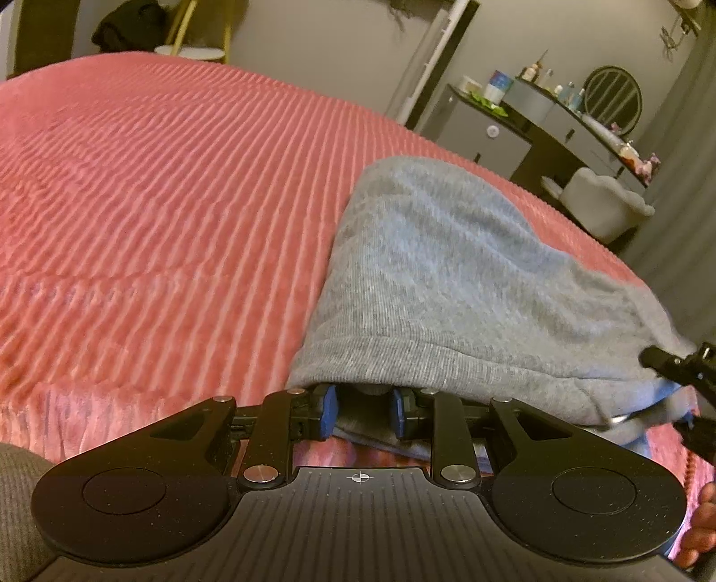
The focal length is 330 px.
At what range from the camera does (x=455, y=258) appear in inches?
7.87

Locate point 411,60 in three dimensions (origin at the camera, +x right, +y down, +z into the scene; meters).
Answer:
(0.263, -1.227, 1.415)

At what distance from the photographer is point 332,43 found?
1379mm

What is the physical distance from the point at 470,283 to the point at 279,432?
0.15 meters

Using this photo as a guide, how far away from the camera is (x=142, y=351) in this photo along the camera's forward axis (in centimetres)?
15.1

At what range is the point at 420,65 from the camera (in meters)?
1.33

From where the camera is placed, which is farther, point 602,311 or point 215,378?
point 602,311

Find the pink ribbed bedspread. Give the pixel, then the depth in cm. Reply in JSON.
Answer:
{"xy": [156, 188], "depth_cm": 22.7}

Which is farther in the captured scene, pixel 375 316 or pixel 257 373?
pixel 257 373

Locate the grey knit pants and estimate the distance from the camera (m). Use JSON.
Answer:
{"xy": [452, 278], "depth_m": 0.190}

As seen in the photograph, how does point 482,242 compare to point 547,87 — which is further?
point 547,87

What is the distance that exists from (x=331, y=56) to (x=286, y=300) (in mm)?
1767

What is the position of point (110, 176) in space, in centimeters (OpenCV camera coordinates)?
(-21.6, -10.3, 21.4)

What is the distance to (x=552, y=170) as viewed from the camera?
1334 mm

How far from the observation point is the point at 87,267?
0.532 ft

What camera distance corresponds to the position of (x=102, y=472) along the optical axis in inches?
1.90

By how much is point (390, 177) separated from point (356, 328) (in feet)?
0.42

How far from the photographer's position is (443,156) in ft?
1.67

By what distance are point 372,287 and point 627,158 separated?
1975 millimetres
